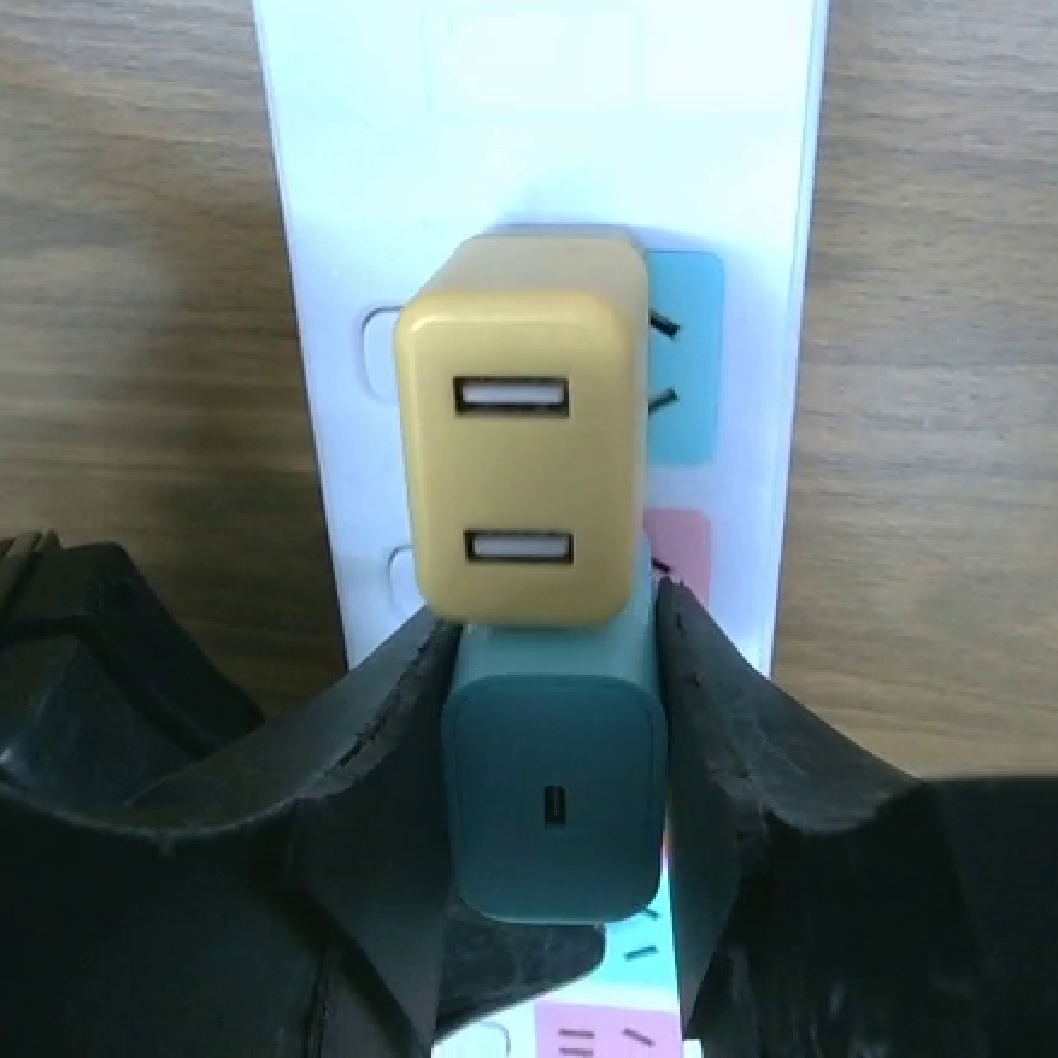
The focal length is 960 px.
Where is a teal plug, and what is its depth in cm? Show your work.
Position in the image: (553, 714)
Edge pixels: (443, 747), (664, 729)
Apparent size = sqrt((664 - 443)^2 + (747 - 729)^2) = 222 px
True size: about 2.7 cm
Distance from the camera = focal length * true size / apparent size = 960 * 2.7 / 222 = 11.7 cm
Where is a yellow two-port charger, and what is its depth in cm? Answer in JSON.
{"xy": [521, 348], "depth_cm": 9.8}
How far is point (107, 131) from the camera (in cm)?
16.7
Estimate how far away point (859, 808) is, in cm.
6.6
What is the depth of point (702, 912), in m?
0.096
